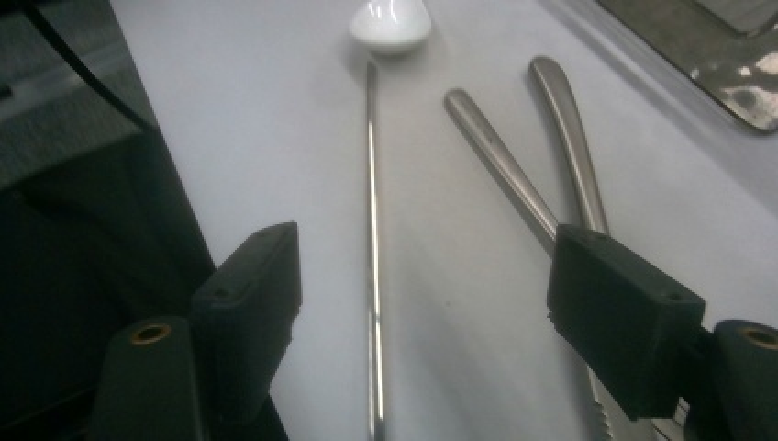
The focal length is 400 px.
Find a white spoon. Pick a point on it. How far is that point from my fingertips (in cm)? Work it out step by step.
Where the fingertips would meet: pixel (420, 243), depth ≈ 11.2 cm
White spoon: pixel (389, 22), depth ≈ 21.5 cm
Forward = object depth - fingertip depth = 21.5 - 11.2 = 10.3 cm
Right of the fingertips ≈ -0.8 cm
Down from the fingertips ≈ -11.3 cm
Straight-line distance = √(forward² + right² + down²) = √(10.3² + (-0.8)² + (-11.3)²) = 15.3 cm
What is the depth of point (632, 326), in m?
0.072
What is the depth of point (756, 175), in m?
0.179
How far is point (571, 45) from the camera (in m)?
0.216
